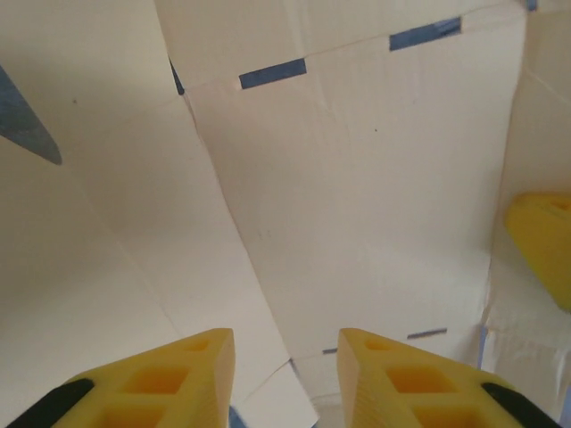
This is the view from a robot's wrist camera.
Prompt: Is the camera closer to the surface at (194, 99) than to the surface at (465, 317)?
Response: Yes.

Prompt: Is the camera closer to the surface at (59, 411) than to the surface at (379, 125)?
Response: Yes.

Prompt: Is the camera closer to the surface at (155, 360) than to the surface at (269, 62)?
Response: Yes.

Prompt: Can you tell if the surface at (543, 275) is more than 55 millimeters away from the camera?
Response: Yes.

Prompt: How far from the surface at (379, 125) is the surface at (59, 411)? A rough figure will do. Tell me briefly.
Response: About 112 millimeters apart.

Prompt: How much distance lies between the surface at (194, 99) and the surface at (543, 275), point to point? A rough figure will do. Tell me briefly.
Response: ~134 millimeters

